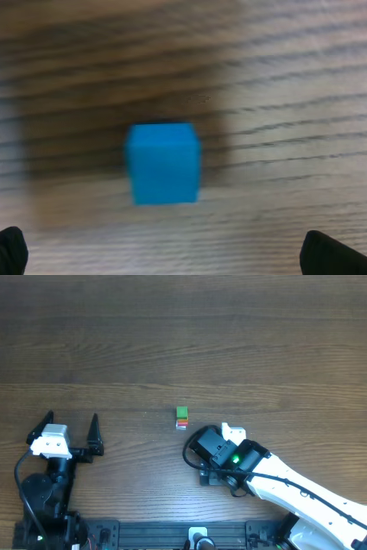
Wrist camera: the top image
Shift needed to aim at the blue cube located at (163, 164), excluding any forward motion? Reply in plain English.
I'd say 0 millimeters to the right and 22 millimeters up.

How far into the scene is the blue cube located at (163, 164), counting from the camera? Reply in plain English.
I'd say 105 millimeters.

